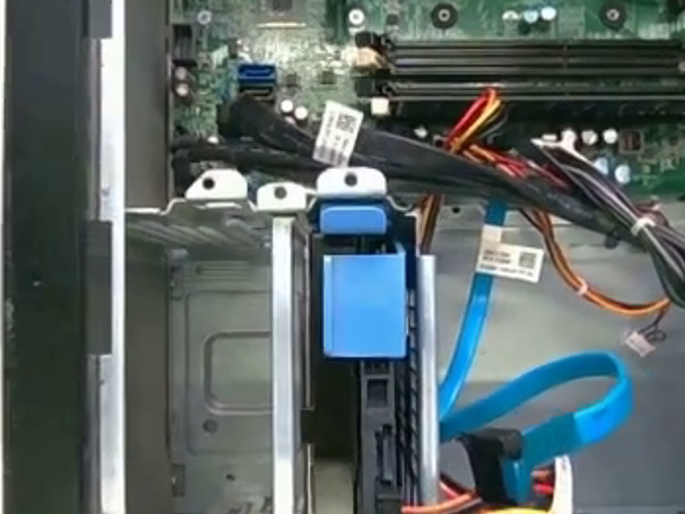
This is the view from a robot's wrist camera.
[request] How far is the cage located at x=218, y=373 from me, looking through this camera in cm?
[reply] 35.2 cm
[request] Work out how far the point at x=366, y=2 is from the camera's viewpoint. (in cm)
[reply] 34.6 cm
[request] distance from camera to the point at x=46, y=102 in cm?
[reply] 18.4 cm
